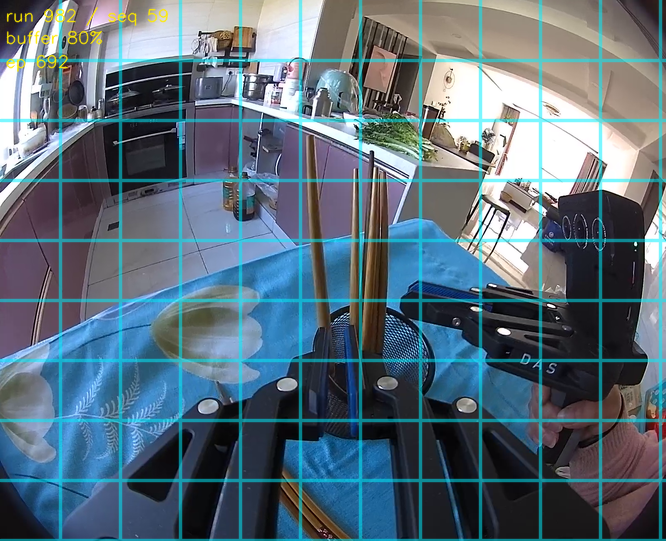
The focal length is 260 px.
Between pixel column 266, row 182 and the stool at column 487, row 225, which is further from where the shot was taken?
the stool at column 487, row 225
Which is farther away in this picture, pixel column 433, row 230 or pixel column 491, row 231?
pixel column 491, row 231
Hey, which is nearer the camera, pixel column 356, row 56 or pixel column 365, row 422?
pixel column 365, row 422
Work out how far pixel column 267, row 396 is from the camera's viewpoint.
0.07 m
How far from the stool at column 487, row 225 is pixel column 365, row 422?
3.32 m
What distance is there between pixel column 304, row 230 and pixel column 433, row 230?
0.90 m
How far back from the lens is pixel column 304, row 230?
1.33 m
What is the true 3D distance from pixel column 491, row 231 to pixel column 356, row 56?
2.99 m
